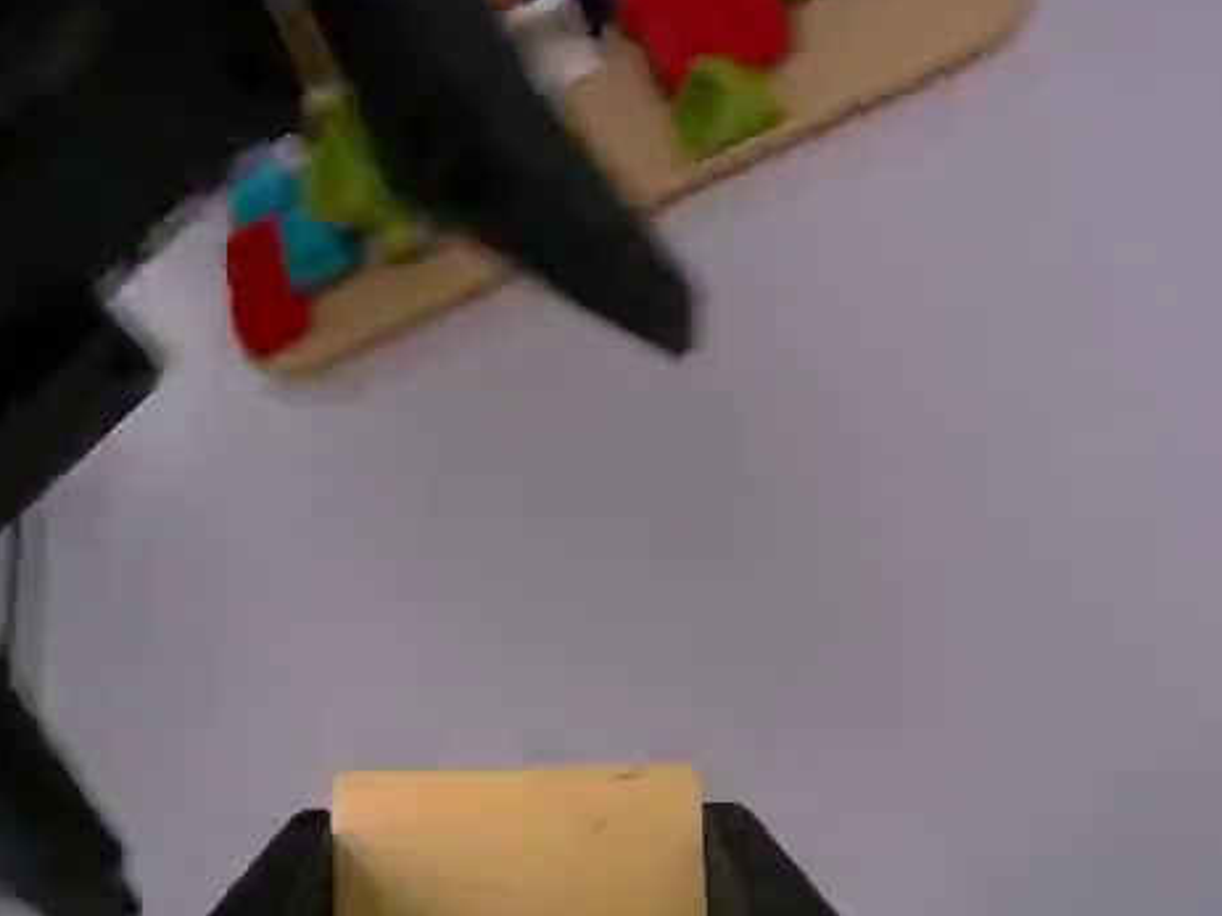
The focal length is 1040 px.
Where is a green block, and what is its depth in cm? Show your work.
Pixel: (724, 104)
Edge pixels: (674, 122), (766, 76)
Size in pixels = sqrt((766 - 674)^2 + (122 - 76)^2) = 103 px
Actual size: about 4.2 cm
Distance from the camera = focal length * actual size / size in pixels = 1040 * 4.2 / 103 = 42.4 cm
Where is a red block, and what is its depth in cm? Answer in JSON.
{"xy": [267, 310], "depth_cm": 49.4}
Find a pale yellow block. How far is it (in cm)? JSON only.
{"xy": [526, 890], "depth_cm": 8.5}
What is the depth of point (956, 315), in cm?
37.1
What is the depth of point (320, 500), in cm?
46.0
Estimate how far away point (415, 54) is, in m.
0.129
